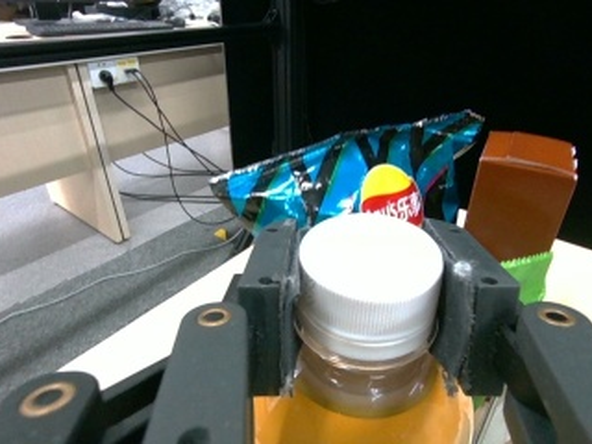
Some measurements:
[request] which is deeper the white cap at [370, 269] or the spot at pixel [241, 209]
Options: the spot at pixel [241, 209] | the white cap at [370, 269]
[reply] the spot at pixel [241, 209]
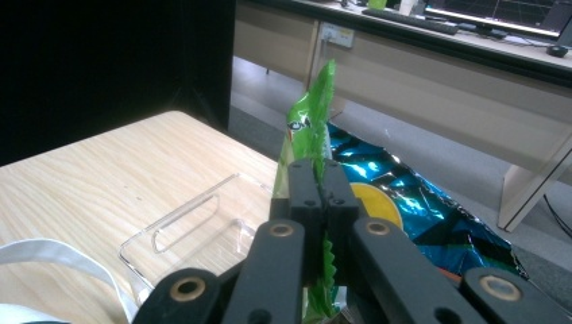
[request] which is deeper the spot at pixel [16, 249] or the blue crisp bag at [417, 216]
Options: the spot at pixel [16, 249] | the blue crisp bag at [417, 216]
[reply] the spot at pixel [16, 249]
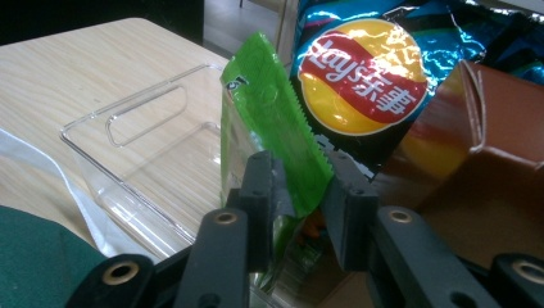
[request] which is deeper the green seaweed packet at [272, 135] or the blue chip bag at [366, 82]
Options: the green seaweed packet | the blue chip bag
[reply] the blue chip bag
